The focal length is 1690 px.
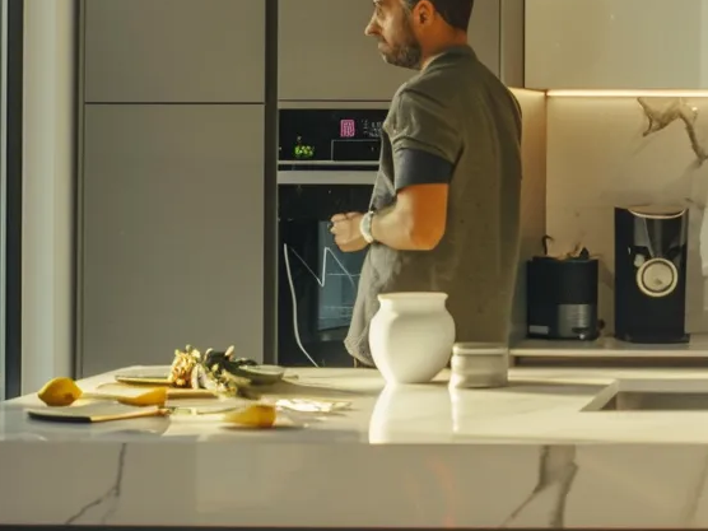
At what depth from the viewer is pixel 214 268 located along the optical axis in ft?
12.3

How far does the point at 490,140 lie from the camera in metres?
2.88

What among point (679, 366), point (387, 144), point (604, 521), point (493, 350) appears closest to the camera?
point (604, 521)

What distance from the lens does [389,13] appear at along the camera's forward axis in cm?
298

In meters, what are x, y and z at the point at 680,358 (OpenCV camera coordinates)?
(0.71, 0.20, 3.63)

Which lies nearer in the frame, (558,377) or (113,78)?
(558,377)

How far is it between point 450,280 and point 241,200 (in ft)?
3.09

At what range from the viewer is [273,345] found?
374 centimetres

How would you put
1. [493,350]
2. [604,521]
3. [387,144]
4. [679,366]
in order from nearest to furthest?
[604,521], [493,350], [387,144], [679,366]

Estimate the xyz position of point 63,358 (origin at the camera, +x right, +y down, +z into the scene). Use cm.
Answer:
(-63, 20, 388)

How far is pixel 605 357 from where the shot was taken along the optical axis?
3597 millimetres

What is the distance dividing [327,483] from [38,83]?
209cm

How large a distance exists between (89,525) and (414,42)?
4.04 ft

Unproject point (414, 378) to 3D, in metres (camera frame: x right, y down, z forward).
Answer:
(0.09, 0.16, 2.44)

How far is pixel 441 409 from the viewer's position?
2.20 m

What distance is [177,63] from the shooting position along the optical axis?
3.76 m

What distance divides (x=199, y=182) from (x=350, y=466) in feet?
6.20

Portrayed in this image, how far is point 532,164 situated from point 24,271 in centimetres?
116

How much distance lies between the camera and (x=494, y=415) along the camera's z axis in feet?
6.95

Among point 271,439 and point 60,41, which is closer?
point 271,439

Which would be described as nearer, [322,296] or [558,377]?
[558,377]

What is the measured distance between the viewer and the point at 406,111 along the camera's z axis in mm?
2731

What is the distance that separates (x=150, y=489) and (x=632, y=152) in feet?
7.79
